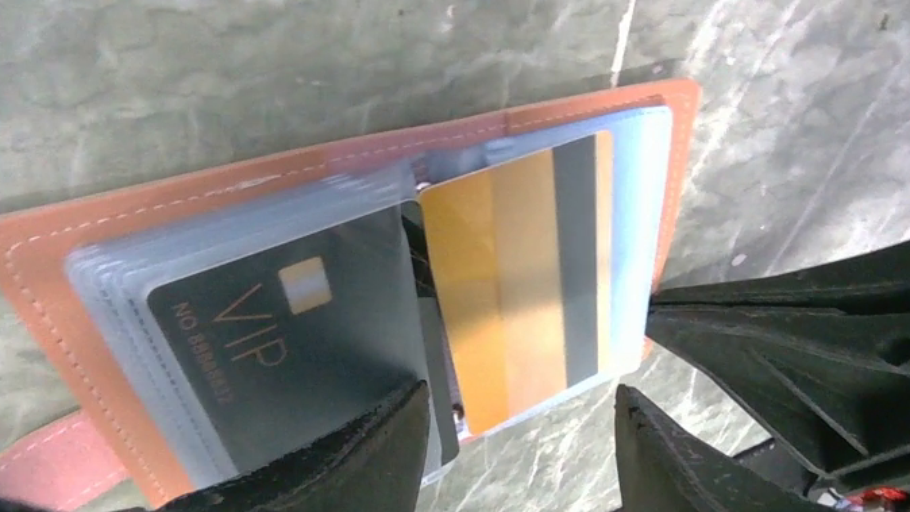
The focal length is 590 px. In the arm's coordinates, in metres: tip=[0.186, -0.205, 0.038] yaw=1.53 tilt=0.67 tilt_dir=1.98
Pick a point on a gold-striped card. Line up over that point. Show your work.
Gold-striped card: at (532, 276)
Spot straight below the gripper: (479, 355)
Offset right in the image ≈ 0.017 m
Offset up in the image ≈ 0.020 m
Image right, in the arm's axes = (cos(yaw), sin(yaw)) = (cos(1.53), sin(1.53)) = (0.041, 0.999)
Image up, in the arm's axes = (-sin(yaw), cos(yaw)) = (-0.999, 0.041)
Move = offset right × image right + offset up × image up = 0.017 × (0.041, 0.999) + 0.020 × (-0.999, 0.041) = (-0.019, 0.018) m
Goal = tip + move = (0.186, -0.205) + (-0.019, 0.018) = (0.167, -0.187) m
Distance to move = √((-0.019)² + 0.018²) = 0.026 m
Lined up already (within 0.02 m)? 0.026 ≥ 0.02, so no
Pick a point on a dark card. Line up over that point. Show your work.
Dark card: at (282, 343)
Spot straight below the gripper: (479, 355)
Offset right in the image ≈ -0.049 m
Offset up in the image ≈ 0.030 m
Image right, in the arm's axes = (cos(yaw), sin(yaw)) = (cos(1.53), sin(1.53)) = (0.041, 0.999)
Image up, in the arm's axes = (-sin(yaw), cos(yaw)) = (-0.999, 0.041)
Move = offset right × image right + offset up × image up = -0.049 × (0.041, 0.999) + 0.030 × (-0.999, 0.041) = (-0.032, -0.048) m
Goal = tip + move = (0.186, -0.205) + (-0.032, -0.048) = (0.154, -0.253) m
Distance to move = √((-0.032)² + (-0.048)²) = 0.058 m
Lined up already (within 0.02 m)? 0.058 ≥ 0.02, so no
